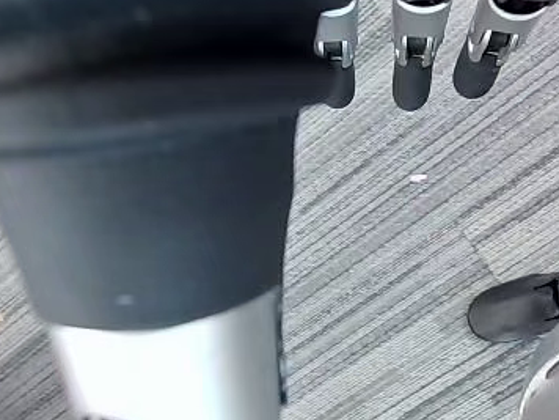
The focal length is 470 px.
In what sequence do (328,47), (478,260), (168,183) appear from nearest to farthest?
(168,183) → (328,47) → (478,260)

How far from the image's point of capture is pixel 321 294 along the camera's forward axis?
0.675m

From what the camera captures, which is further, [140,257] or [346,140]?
[346,140]

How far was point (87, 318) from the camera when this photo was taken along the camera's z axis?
5.3 centimetres

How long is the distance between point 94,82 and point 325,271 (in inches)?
25.39

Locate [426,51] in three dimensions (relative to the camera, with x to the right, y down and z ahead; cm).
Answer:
(5.5, -6.0, 17.5)

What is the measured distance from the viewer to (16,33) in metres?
0.043

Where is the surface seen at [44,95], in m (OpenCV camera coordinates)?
(-0.020, -0.010, 0.043)

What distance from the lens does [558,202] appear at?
0.556m

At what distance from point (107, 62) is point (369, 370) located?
65.4 centimetres

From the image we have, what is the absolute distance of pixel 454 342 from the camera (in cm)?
59.8

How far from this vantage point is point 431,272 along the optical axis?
61.7 cm

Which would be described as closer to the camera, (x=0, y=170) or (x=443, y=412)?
(x=0, y=170)

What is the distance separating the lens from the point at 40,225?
50 millimetres

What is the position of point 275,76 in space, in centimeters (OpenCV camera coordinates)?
(0.0, -1.4, 5.0)

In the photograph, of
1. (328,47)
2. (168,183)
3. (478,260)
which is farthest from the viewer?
(478,260)

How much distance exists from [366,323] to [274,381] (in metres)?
0.611

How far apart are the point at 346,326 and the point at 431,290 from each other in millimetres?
129

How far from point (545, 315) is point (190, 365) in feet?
1.684

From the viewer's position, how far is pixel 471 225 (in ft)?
1.968

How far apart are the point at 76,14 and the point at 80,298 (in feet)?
0.090

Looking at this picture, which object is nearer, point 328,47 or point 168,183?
point 168,183

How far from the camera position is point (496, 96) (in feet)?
1.949
